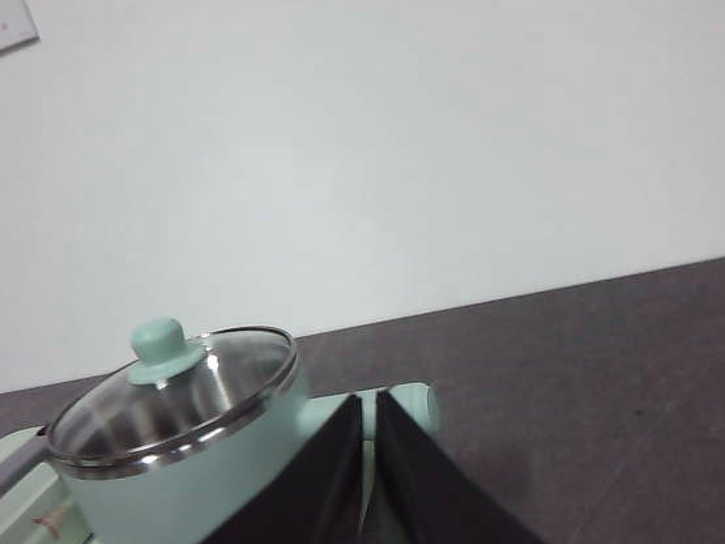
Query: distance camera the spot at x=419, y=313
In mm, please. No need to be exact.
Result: 791 millimetres.
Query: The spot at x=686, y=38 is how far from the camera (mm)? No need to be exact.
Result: 632 millimetres.
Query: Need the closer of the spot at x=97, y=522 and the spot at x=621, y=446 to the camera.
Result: The spot at x=97, y=522.
